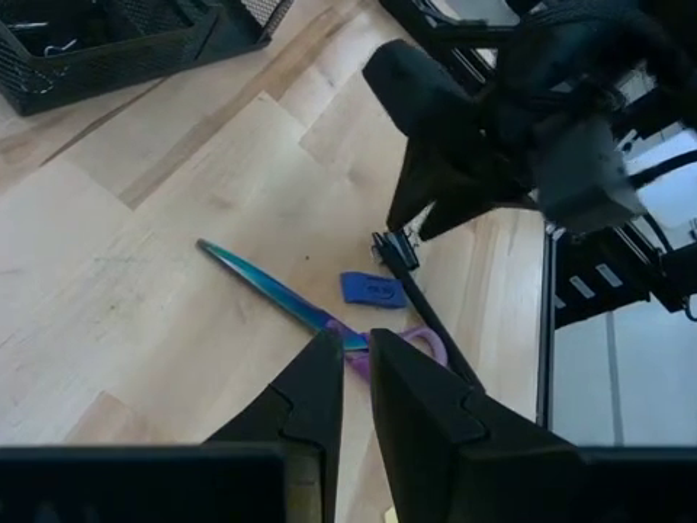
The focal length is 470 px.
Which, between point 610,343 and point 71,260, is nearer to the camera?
point 71,260

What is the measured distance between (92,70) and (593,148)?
25.3 centimetres

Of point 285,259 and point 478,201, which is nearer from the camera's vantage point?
point 285,259

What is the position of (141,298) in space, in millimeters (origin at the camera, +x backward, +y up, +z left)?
(-216, -18, 98)

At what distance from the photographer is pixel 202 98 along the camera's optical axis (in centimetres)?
29.9

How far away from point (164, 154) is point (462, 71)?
42.0 cm

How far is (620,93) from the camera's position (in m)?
0.256

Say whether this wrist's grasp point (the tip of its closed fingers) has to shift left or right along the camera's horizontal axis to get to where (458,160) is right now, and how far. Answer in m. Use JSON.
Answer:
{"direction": "right", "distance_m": 0.059}

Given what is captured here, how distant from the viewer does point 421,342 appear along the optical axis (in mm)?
329

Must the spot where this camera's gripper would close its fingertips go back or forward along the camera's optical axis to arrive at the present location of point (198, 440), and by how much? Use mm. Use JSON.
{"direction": "forward", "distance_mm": 95}

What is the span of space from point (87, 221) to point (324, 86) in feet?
0.796

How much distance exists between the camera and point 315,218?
0.317m

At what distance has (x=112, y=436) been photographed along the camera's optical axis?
0.602ft

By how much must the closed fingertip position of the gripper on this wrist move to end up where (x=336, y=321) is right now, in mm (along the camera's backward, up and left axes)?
(-175, -16, 10)

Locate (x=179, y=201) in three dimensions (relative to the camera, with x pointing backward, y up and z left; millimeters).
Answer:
(-253, 33, 94)

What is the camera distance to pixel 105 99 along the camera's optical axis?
252 millimetres

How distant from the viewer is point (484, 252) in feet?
1.443

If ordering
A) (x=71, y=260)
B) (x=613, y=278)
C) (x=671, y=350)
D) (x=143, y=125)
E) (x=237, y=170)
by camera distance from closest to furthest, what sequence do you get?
1. (x=71, y=260)
2. (x=143, y=125)
3. (x=237, y=170)
4. (x=613, y=278)
5. (x=671, y=350)

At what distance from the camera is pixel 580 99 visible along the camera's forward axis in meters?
0.252

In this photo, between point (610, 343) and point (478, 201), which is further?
point (610, 343)

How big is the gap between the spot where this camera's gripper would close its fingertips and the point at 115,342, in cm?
13.9

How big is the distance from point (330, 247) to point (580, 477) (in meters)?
0.276

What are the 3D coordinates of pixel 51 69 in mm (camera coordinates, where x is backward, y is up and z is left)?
(-206, 89, 137)

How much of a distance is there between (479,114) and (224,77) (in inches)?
6.81

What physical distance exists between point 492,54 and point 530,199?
390 millimetres

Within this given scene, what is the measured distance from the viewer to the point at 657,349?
2.905 metres

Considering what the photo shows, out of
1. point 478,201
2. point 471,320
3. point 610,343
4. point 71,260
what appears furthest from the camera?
point 610,343
